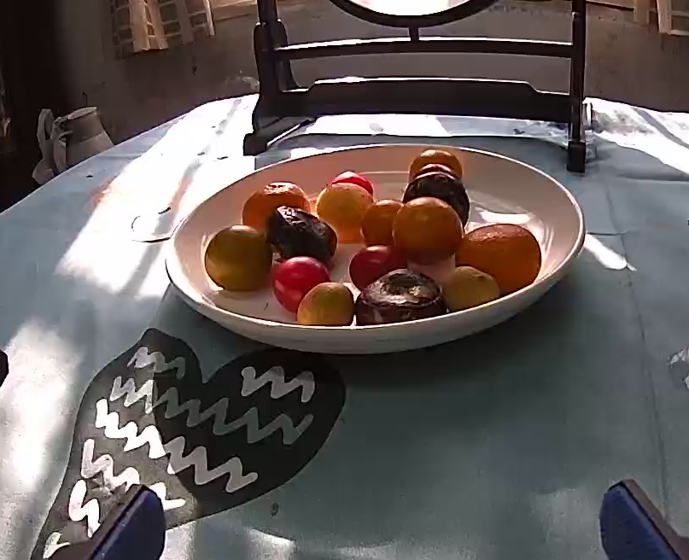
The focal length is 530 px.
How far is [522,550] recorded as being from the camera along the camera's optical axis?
6.10 inches

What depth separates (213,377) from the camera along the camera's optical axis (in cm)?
26.0

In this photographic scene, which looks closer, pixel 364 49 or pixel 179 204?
pixel 179 204

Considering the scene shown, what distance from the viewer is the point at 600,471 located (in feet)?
0.57

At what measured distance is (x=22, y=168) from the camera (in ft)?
5.01

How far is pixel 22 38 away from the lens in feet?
4.43

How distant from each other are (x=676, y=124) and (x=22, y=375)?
71.7cm

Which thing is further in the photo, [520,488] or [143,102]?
[143,102]

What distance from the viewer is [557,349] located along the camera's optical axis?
23.8cm

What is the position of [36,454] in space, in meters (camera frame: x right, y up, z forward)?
(-0.160, -0.084, 0.225)

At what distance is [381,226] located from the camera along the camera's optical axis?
0.31 metres

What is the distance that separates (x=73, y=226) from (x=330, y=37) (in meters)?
0.91

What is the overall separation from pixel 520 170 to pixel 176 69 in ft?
4.20

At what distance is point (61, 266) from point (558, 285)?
1.236ft

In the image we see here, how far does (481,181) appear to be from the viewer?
0.39 m

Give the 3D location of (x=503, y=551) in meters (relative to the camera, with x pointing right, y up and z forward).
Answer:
(0.054, -0.092, 0.156)

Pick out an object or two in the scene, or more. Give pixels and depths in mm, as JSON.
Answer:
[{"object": "white oval plate", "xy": [555, 207], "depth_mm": 324}]

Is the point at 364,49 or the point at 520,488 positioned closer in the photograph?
the point at 520,488
